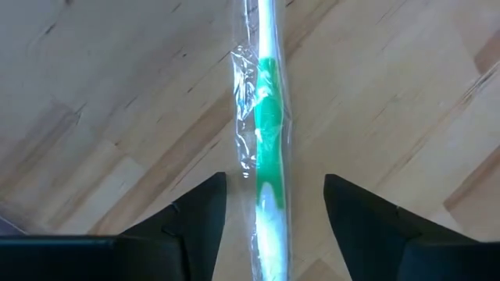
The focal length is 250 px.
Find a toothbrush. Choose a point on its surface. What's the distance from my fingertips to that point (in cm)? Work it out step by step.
Where the fingertips would meet: pixel (275, 186), depth ≈ 11.0 cm
Toothbrush: pixel (269, 102), depth ≈ 9.9 cm
Ahead = object depth − fingertip depth = 9.9 − 11.0 = -1.1 cm
Right of the fingertips ≈ -0.3 cm
Down from the fingertips ≈ -3.5 cm
Distance = √(ahead² + right² + down²) = √((-1.1)² + (-0.3)² + (-3.5)²) = 3.7 cm
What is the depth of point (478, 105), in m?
0.130
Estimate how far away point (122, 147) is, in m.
0.093
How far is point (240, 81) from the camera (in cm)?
9.7
